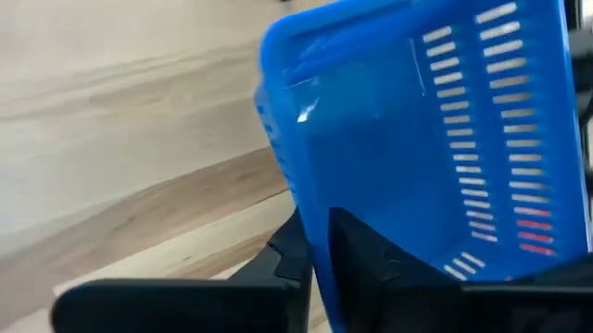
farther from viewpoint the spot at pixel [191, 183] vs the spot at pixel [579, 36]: The spot at pixel [579, 36].
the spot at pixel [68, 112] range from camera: 0.197 m.
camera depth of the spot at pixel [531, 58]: 0.151 m.
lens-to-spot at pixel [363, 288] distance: 0.068 m.
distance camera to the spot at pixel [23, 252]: 0.195 m.
